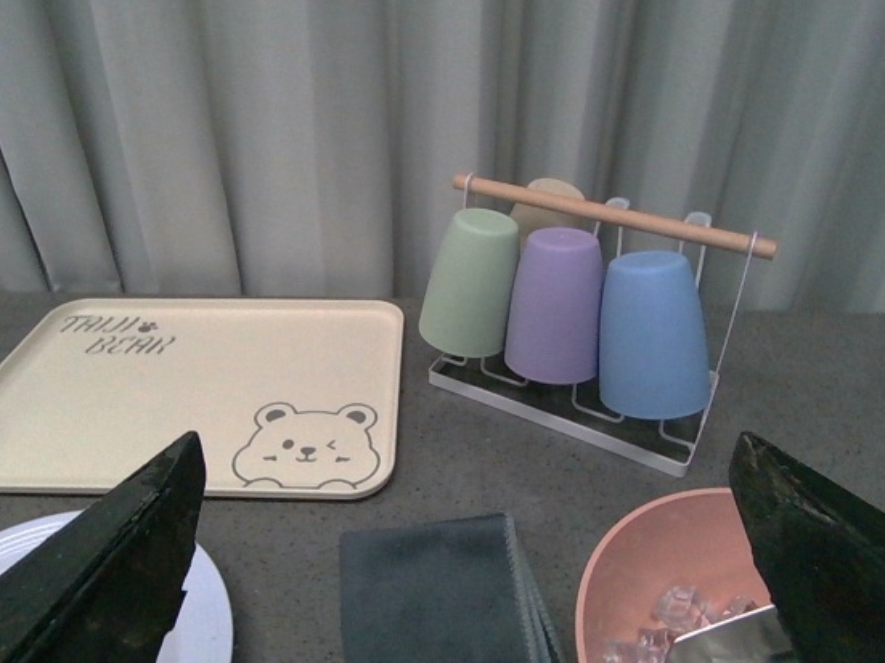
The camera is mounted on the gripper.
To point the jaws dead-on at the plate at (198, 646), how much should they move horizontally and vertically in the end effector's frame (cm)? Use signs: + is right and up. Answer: -12.0, -26.9
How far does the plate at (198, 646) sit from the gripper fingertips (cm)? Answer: 32.3
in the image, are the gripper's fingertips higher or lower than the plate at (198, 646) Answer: higher
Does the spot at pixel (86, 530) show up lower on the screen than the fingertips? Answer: yes
